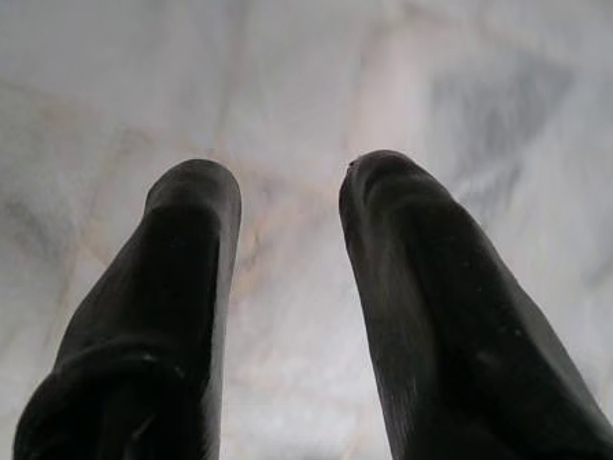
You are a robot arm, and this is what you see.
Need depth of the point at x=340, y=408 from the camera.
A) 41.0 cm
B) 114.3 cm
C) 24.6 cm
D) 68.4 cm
D
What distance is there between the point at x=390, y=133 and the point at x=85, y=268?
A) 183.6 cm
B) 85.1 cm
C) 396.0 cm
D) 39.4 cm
D
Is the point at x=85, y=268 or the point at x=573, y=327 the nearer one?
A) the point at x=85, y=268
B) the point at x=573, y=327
A
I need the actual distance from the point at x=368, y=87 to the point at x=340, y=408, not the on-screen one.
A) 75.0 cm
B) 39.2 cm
B
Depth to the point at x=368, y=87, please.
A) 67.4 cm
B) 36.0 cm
A
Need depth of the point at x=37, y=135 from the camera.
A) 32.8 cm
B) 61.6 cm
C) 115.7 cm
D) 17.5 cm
B
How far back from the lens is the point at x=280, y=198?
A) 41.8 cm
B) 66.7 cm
B
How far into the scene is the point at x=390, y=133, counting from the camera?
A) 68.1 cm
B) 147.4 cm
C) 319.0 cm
A
